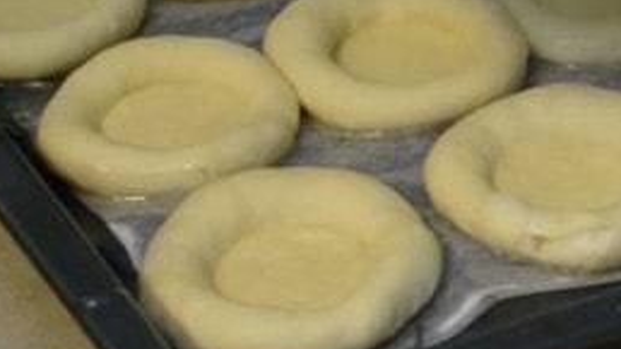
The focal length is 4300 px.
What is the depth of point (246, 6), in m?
1.29
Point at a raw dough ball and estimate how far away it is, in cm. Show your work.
Location: (287, 268)
Opposite edges: (143, 287), (441, 251)
Apparent span = √((441 - 143)² + (287 - 251)²) = 300 px
Actual span ≈ 8.0 cm
Distance from the camera = focal length × actual span / apparent span = 4300 × 8.0 / 300 = 114.7 cm
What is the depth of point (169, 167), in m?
1.19
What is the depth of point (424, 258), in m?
1.14
